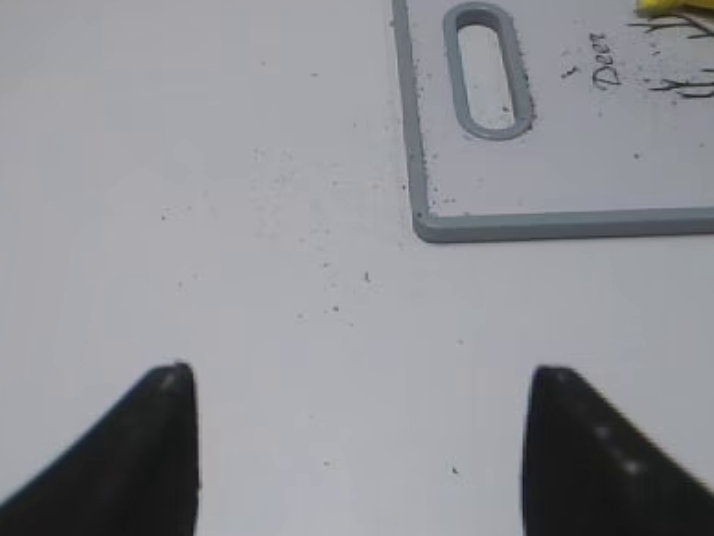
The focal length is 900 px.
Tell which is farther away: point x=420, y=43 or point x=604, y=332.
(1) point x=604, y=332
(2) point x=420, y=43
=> 2
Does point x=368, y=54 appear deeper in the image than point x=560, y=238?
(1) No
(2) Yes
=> 2
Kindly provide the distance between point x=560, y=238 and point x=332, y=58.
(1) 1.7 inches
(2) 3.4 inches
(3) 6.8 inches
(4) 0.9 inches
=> 3
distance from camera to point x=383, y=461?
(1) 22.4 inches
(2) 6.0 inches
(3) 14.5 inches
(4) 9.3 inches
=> 3
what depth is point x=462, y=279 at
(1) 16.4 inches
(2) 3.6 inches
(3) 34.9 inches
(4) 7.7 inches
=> 1
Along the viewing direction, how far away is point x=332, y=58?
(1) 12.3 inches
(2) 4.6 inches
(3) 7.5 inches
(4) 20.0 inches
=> 4
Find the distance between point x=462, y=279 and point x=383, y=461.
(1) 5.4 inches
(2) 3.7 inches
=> 2
